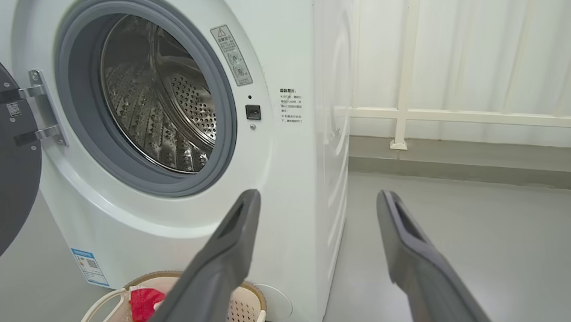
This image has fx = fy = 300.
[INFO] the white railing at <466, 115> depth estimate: 1102 millimetres
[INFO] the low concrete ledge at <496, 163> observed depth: 1126 millimetres
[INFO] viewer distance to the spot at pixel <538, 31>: 967 millimetres
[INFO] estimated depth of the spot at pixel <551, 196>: 970 millimetres
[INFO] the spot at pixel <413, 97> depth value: 1199 millimetres
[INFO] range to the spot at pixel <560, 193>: 979 millimetres
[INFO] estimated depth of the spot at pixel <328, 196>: 526 millimetres
